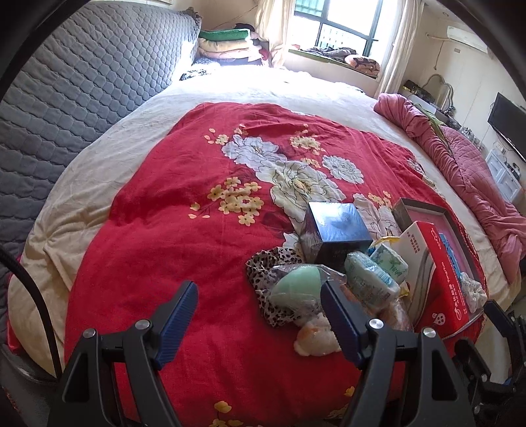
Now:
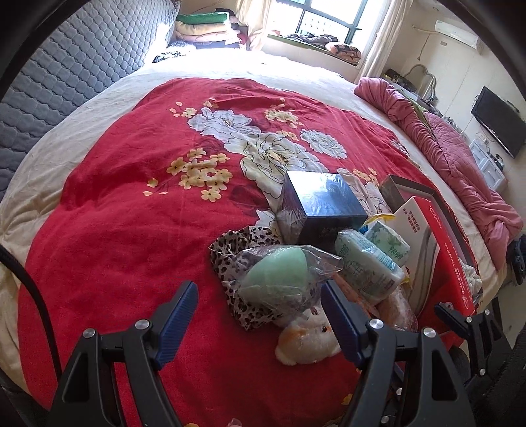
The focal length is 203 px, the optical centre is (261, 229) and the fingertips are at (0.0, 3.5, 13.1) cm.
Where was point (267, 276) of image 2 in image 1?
[290, 286]
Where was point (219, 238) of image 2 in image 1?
[254, 256]
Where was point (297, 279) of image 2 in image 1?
[312, 289]
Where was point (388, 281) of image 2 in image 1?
[384, 293]
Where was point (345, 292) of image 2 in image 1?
[346, 294]
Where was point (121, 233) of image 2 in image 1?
[172, 249]
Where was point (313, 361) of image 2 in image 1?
[322, 354]
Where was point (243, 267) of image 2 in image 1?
[272, 279]
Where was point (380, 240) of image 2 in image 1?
[383, 260]
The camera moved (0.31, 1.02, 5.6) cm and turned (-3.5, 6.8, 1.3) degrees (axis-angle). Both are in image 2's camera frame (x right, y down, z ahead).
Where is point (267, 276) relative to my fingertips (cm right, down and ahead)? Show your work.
In image 1: (290, 286)
Lens distortion: small
With the camera's turn undone = (290, 286) rotated by (3.5, -6.8, -1.3) degrees = (267, 272)
Parallax in y = 272 - 276 = -4 px, too small to triangulate
Depth ~ 14.4 cm
Right of the camera = (x - centre x) * depth / focal length = (267 - 261) * 14.4 / 203 = 0.4 cm
Down from the camera = (y - centre y) * depth / focal length = (276 - 229) * 14.4 / 203 = 3.3 cm
From the fingertips = (right, down, depth) - fingertips = (0.4, 3.3, 14.4) - (0.0, 3.5, 13.1) = (0.4, -0.2, 1.3) cm
Would closing now pinch that exact spot? maybe
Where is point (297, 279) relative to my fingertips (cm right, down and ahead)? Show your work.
In image 1: (312, 289)
Lens distortion: small
With the camera's turn undone = (312, 289) rotated by (3.5, -6.8, -1.3) degrees = (288, 274)
Parallax in x = 288 - 297 = -9 px, too small to triangulate
Depth ~ 13.9 cm
Right of the camera ~ 2.6 cm
Down from the camera ~ 3.5 cm
From the fingertips = (right, down, depth) - fingertips = (2.6, 3.5, 13.9) - (0.0, 3.5, 13.1) = (2.6, 0.0, 0.8) cm
Would closing now pinch that exact spot? maybe
